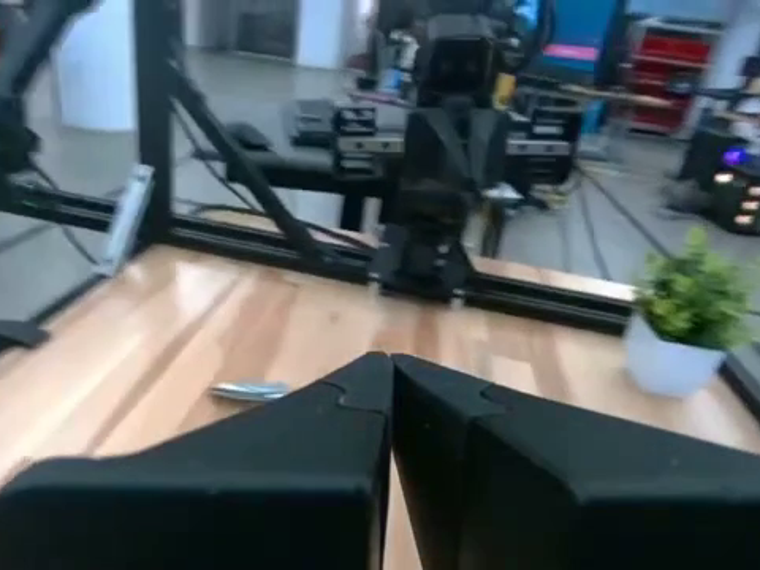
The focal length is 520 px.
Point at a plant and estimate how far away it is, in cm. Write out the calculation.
Pixel: (697, 287)
Opposite edges: (684, 342), (713, 253)
Size in pixels = √((713 − 684)² + (342 − 253)²) = 94 px
True size ≈ 8.8 cm
Depth = focal length × true size ÷ size in pixels = 520 × 8.8 ÷ 94 = 48.7 cm
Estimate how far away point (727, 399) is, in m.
0.55
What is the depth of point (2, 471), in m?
0.36
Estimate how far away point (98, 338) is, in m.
0.50
